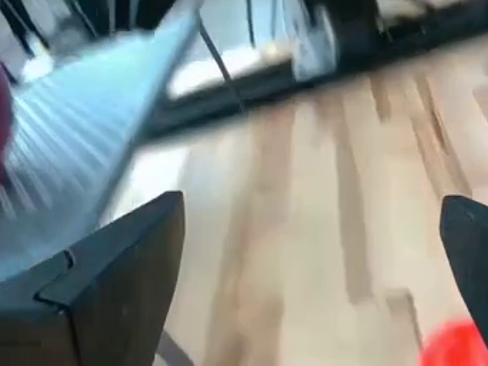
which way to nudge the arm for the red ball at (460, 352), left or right right
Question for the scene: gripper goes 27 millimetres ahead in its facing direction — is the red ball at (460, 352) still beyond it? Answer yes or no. yes
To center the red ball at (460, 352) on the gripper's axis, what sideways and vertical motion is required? right by 76 millimetres and down by 111 millimetres
